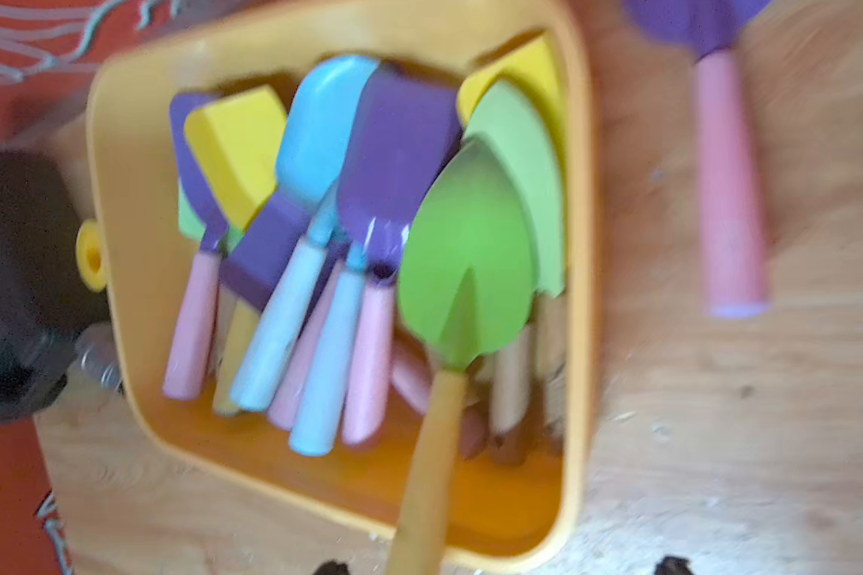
From the image, estimate how long the shovel handle at pixel <731, 208> really is. In centimeters, please. Just the number. Answer: 10.3
depth of the shovel handle at pixel <731, 208>
In centimeters, please. Just the number. Answer: 20.2
